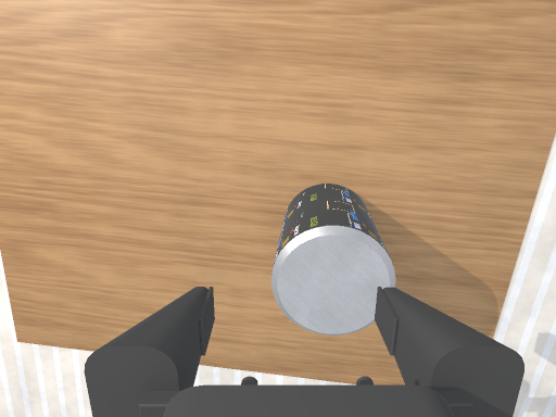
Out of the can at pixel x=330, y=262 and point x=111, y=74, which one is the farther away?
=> point x=111, y=74
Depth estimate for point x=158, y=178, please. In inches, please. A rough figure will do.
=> 13 in
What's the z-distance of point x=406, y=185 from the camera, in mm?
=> 300 mm
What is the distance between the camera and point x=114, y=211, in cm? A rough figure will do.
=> 33 cm
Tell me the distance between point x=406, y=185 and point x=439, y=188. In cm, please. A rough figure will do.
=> 3 cm
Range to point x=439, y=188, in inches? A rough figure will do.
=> 12 in
